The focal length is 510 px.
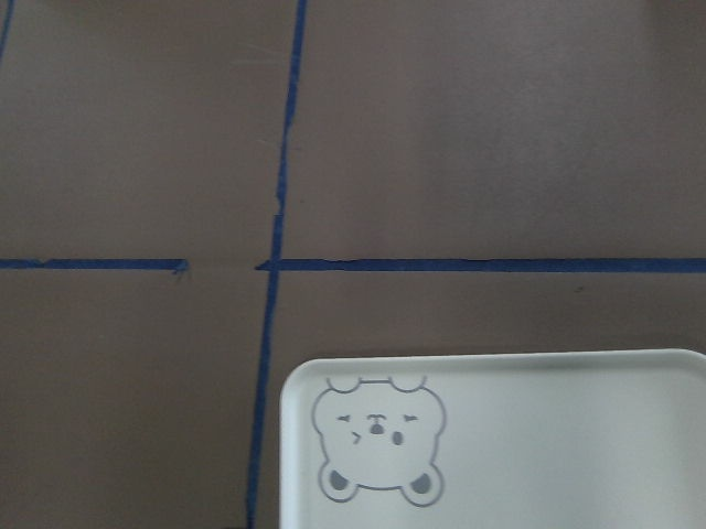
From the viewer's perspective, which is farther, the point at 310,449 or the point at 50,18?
the point at 50,18

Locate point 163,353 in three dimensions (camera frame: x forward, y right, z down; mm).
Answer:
(456, -170, 81)

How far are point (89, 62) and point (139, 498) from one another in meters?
0.459

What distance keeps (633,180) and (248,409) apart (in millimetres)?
346

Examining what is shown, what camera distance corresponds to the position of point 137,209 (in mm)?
500

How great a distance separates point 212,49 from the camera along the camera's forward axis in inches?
20.40

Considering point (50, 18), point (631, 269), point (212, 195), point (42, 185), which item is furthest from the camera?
point (50, 18)

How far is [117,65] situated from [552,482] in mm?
573

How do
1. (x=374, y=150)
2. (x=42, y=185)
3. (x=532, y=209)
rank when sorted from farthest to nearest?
1. (x=42, y=185)
2. (x=374, y=150)
3. (x=532, y=209)

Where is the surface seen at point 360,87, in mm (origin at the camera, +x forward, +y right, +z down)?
(457, 5, -157)

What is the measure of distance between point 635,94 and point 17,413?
24.10 inches

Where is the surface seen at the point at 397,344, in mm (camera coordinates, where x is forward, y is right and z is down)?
(395, 33, 63)

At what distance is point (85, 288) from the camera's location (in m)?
0.498

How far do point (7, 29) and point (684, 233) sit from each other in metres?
0.758

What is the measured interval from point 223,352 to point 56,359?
181mm

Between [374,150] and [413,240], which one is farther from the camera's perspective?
[374,150]

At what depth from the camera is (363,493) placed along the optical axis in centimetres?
37.6

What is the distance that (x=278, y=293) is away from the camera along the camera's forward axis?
17.12 inches

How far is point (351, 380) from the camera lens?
1.304ft

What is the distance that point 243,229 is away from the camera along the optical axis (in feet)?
1.508

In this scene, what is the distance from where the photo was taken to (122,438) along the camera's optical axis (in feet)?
1.471

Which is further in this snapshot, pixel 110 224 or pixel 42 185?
pixel 42 185

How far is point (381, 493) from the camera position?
37.3 centimetres
